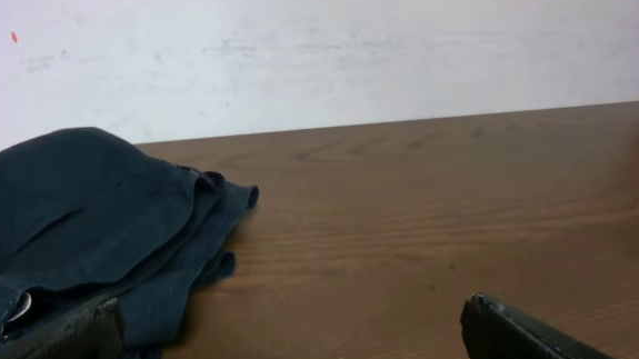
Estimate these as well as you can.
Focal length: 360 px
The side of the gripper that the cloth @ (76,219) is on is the left.
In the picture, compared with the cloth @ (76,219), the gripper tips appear lower.
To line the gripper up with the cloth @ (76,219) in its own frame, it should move 18 centimeters to the left and 9 centimeters down.
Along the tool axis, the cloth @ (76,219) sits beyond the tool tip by 18 centimeters.
